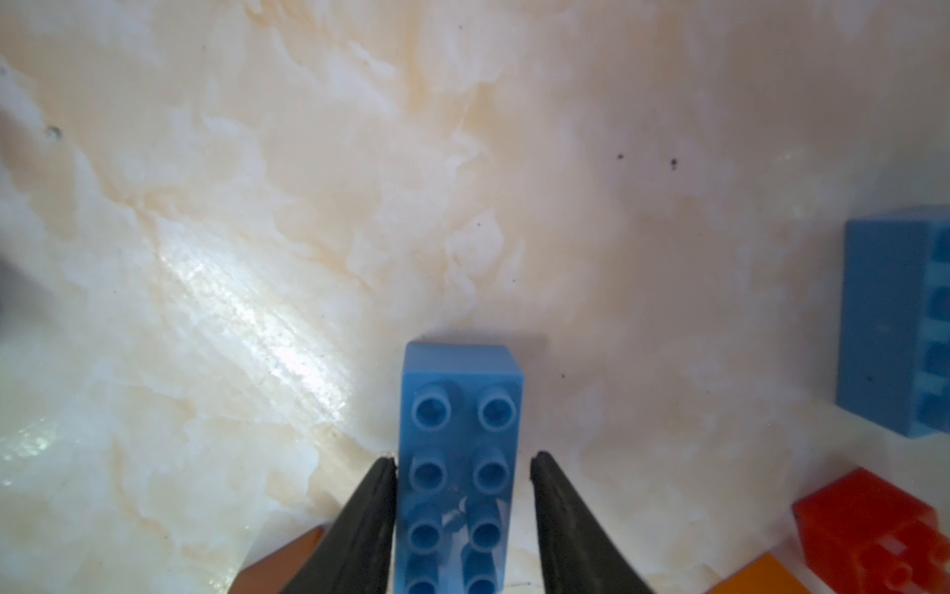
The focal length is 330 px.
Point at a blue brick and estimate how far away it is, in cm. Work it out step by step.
Location: (463, 382)
Opposite edges: (399, 467), (513, 472)
Span in the image = sqrt((513 - 399)^2 + (472 - 467)^2) = 114 px
True span: about 2.9 cm
Distance from the camera = focal length * true span / span in the image = 330 * 2.9 / 114 = 8.4 cm
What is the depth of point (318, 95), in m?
0.087
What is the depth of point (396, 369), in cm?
10.1
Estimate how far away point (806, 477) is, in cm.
12.6
